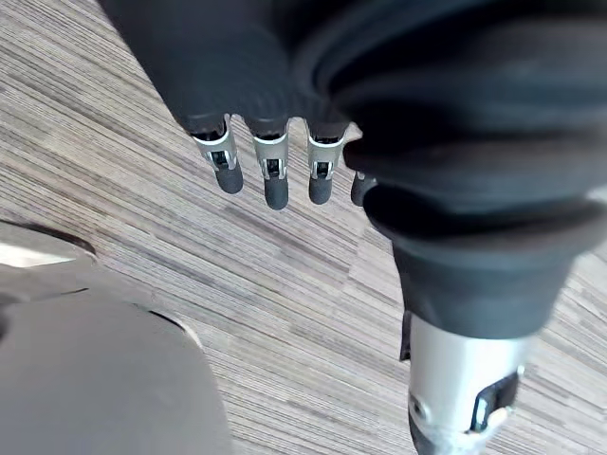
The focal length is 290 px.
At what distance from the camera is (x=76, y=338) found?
0.586ft

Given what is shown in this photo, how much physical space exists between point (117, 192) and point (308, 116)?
53.2cm

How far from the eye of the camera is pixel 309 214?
0.625m

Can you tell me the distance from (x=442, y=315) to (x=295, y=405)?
1.949 feet

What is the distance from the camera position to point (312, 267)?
0.611 meters

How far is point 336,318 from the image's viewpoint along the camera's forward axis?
61.6cm

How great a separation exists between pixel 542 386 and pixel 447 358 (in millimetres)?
1004

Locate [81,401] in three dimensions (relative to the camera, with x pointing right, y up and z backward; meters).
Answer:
(-0.114, -0.082, -0.141)

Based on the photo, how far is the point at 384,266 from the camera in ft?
2.199

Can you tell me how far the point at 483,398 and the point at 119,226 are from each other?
0.572 m

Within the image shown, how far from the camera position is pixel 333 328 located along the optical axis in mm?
611

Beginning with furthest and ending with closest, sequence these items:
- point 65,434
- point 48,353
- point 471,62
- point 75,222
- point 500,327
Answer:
point 75,222 > point 48,353 > point 65,434 > point 500,327 > point 471,62

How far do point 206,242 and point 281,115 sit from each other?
0.486 m

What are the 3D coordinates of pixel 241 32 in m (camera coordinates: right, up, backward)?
(-0.016, 0.046, -0.065)

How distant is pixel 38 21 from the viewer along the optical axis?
49.6 centimetres

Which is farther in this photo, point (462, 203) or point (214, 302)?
point (214, 302)

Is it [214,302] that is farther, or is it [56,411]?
[214,302]

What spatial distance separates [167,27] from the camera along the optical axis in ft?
0.215

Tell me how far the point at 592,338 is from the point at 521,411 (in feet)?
1.207

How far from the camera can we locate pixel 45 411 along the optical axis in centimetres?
12.6

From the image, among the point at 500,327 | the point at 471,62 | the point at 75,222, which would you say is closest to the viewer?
the point at 471,62

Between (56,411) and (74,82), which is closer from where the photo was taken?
(56,411)

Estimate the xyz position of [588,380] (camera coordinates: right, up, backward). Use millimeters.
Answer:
(829, -432, -849)
